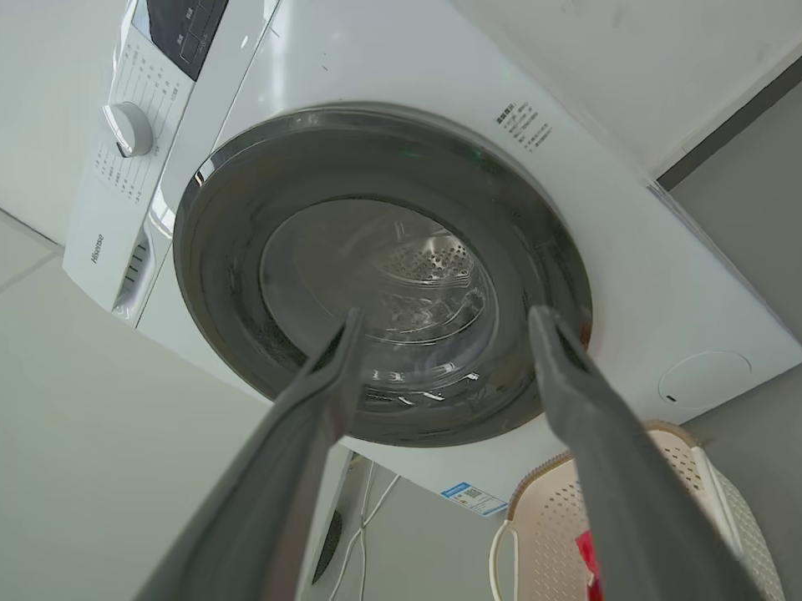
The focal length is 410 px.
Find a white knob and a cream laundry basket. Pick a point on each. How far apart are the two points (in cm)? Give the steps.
White knob: pixel (124, 122), depth: about 41.5 cm
Cream laundry basket: pixel (543, 524), depth: about 61.0 cm
Difference in the image plane: about 70.7 cm
Depth difference = 61.0 - 41.5 = 19.5 cm
Total distance = sqrt(difference in the image plane^2 + depth difference^2) = sqrt(70.7^2 + 19.5^2) = 73.3 cm
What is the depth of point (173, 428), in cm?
118.8
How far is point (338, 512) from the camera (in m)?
1.43
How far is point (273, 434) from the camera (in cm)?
7.6
